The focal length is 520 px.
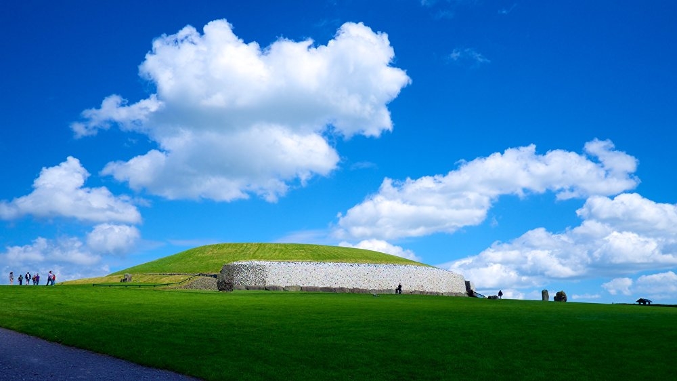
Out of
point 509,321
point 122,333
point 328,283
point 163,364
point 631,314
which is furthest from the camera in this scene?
point 328,283

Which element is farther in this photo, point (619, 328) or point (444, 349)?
point (619, 328)

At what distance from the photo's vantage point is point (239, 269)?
3093 inches

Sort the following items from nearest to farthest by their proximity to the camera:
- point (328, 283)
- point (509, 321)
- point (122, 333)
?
point (122, 333)
point (509, 321)
point (328, 283)

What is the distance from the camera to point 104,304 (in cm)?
3891

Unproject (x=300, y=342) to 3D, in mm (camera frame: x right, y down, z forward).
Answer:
(-1650, 6645, 23047)

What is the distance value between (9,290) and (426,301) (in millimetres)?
39435

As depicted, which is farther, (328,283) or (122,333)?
(328,283)

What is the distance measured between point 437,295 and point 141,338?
47.8 metres

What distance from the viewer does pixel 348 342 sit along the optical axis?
76.4ft

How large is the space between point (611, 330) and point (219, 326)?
20292 mm

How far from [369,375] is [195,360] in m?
6.58

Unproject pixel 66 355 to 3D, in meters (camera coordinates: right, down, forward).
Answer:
(-10.45, 6.34, 20.17)

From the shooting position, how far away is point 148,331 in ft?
83.6

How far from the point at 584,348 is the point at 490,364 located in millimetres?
5702

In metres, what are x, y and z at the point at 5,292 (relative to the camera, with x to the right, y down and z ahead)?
(-29.98, 9.16, 47.19)

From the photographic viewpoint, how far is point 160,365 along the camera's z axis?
62.1ft

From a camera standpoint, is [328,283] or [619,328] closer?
[619,328]

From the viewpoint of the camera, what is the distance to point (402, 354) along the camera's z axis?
2125 cm

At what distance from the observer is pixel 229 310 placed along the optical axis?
34.8 metres

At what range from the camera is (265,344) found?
22578 millimetres

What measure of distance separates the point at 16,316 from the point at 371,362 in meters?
23.2

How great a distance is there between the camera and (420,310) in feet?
121
